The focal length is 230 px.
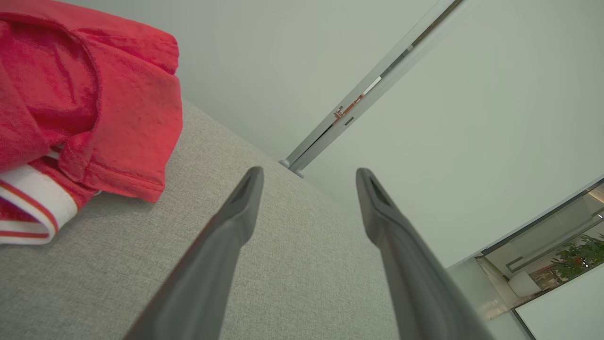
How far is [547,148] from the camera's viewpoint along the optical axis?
2.613 ft

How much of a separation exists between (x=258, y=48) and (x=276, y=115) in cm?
19.2

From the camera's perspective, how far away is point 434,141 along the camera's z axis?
0.774 meters

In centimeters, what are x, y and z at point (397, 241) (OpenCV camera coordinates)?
(3.0, 2.4, 7.0)

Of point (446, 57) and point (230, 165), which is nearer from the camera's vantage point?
point (230, 165)

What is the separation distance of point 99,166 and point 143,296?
0.335 ft

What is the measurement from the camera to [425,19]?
58.6 centimetres

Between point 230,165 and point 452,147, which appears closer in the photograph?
point 230,165

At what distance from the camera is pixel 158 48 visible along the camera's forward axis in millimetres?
168

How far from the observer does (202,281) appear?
60 mm

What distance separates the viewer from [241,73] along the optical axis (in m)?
0.643

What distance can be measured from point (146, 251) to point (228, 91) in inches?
21.97

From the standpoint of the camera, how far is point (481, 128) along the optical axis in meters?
0.753

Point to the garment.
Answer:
[85,103]

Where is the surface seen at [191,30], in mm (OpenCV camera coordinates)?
(-280, -338, 583)

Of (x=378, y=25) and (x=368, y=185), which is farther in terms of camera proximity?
(x=378, y=25)

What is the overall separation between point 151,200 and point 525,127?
1063 mm

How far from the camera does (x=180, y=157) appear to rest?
0.937ft
